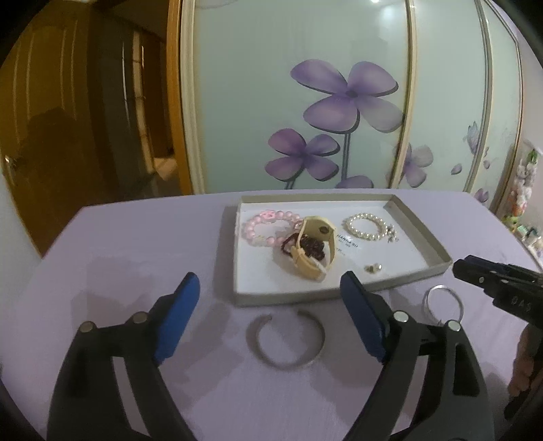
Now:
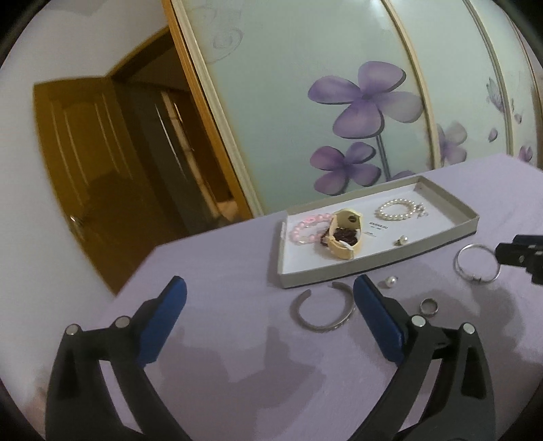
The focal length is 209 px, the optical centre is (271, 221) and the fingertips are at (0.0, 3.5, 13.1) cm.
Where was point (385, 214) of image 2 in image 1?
[355, 229]
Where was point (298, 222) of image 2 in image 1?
[253, 214]
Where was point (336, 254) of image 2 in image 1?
[301, 271]
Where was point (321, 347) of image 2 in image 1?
[284, 388]
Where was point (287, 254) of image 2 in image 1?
[241, 257]
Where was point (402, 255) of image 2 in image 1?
[375, 286]
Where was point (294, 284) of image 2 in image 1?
[250, 303]
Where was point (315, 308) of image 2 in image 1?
[277, 340]
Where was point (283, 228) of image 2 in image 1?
[237, 220]
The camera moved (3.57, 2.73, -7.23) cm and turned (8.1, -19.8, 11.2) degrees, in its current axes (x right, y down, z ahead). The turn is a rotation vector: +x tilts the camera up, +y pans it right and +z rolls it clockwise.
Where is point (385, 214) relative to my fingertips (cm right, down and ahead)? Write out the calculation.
Match in image 1: (355, 229)
Lens distortion: too large to triangulate
Depth ≈ 30.5 cm
Right of the camera ≈ 18.6 cm
Down from the camera ≈ -1.1 cm
Offset = (right, down, depth) - fingertips = (18.6, -1.1, 30.5) - (0.0, 3.5, 13.1) = (18.6, -4.6, 17.4) cm
Is that point where the fingertips would close? no
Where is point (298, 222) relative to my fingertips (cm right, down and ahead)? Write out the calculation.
Match in image 1: (253, 214)
Lens distortion: small
With the camera's turn undone = (253, 214) rotated by (-8.1, 19.8, -11.2) degrees = (328, 240)
Disparity in x = 328 - 298 = 30 px
Pixels from centre = 328 - 271 = 57 px
Depth = (focal length × move right - pixels from centre × move ahead) / disparity = (209 × 3.57 - 57 × (-7.23)) / 30 = (746.13 - (-412.11)) / 30 = 1158.24 / 30 = 38.6 cm
Right of the camera = (x - centre x) × depth / focal length = (298 - 271) × 38.6 / 209 = 5.0 cm
Down from the camera = (y - centre y) × depth / focal length = (222 - 221) × 38.6 / 209 = 0.2 cm
Offset = (right, down, depth) - fingertips = (5.0, 0.2, 38.6) - (0.0, 3.5, 13.1) = (5.0, -3.3, 25.5) cm
Is that point where the fingertips would close? no
